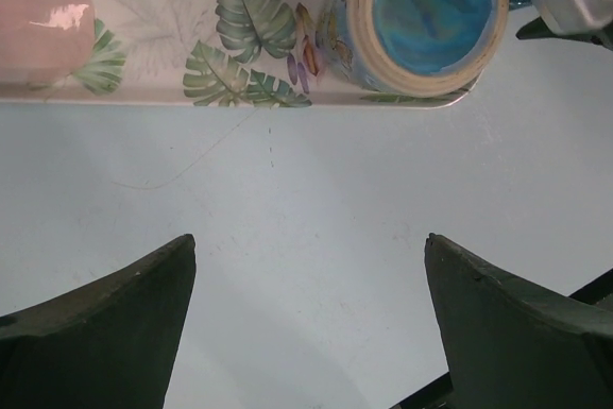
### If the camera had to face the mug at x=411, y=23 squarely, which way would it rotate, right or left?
Right

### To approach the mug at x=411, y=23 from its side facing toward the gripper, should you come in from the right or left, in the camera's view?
Left

